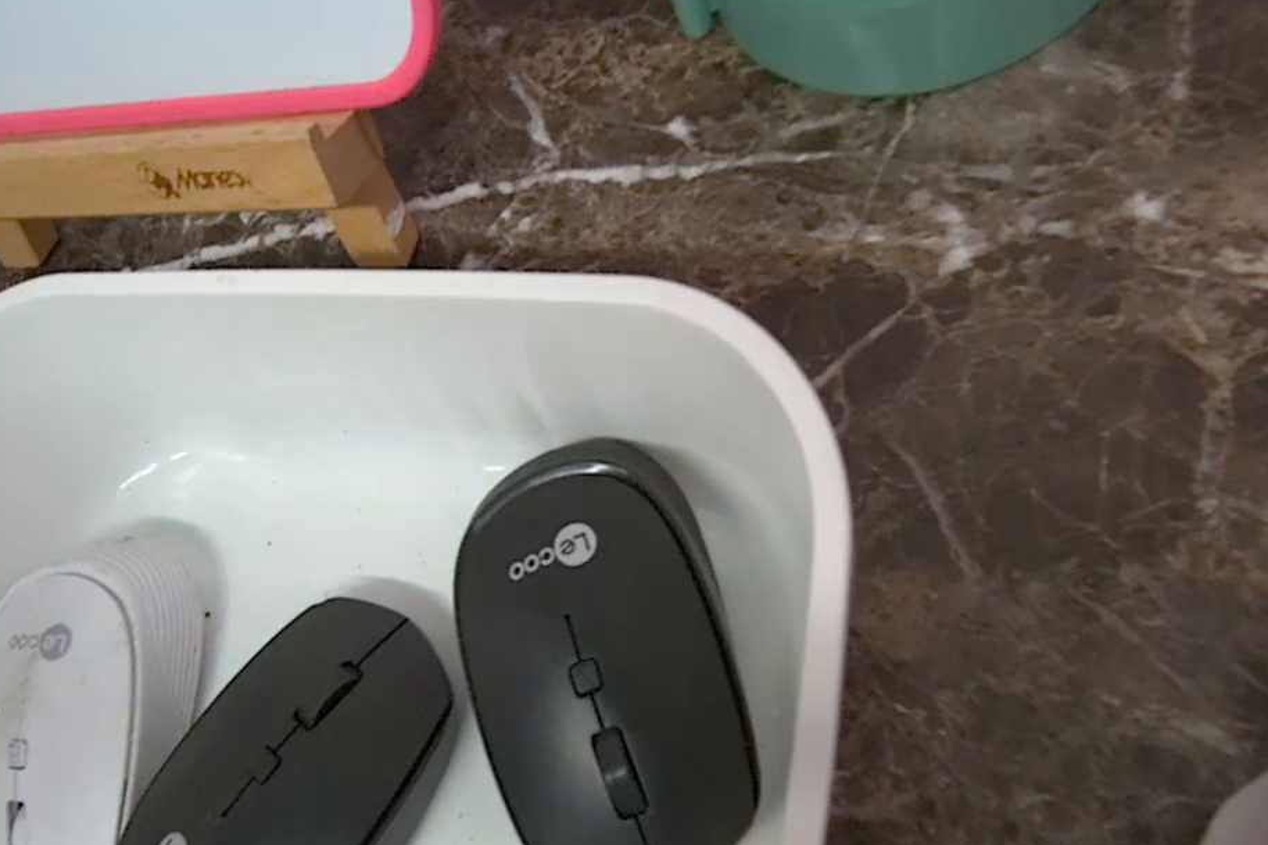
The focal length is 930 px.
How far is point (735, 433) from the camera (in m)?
0.19
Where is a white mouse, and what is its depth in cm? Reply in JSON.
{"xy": [86, 677], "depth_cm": 23.6}
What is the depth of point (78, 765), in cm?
23.3
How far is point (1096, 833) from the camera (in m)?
0.19
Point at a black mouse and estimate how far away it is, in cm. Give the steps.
Location: (586, 586)
Opposite edges: (472, 703), (728, 644)
Size in the image = sqrt((728 - 472)**2 + (703 - 644)**2) = 263 px
Real size ~ 5.7 cm
Depth = focal length * real size / size in the image = 930 * 5.7 / 263 = 20.2 cm
